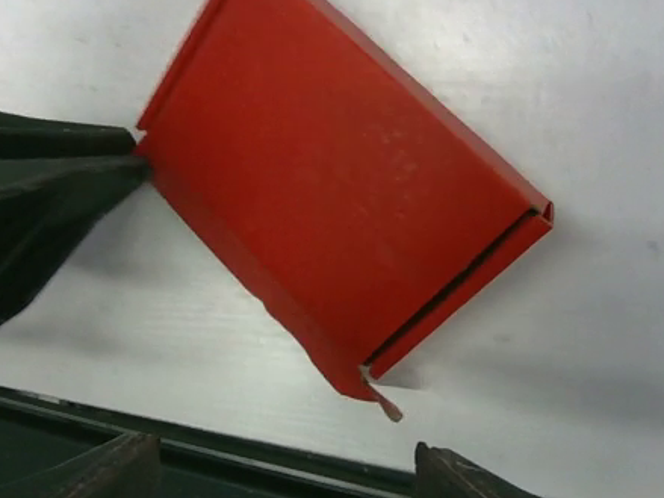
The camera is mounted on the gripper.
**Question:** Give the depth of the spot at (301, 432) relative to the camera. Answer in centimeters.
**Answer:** 23.6

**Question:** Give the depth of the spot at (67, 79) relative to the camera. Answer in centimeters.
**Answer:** 24.2

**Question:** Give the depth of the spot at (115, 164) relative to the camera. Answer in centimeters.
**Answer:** 21.8

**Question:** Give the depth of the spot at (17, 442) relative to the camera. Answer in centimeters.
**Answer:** 27.5

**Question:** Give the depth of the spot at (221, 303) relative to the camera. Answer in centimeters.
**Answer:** 23.8

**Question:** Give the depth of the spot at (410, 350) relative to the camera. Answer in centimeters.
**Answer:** 20.9

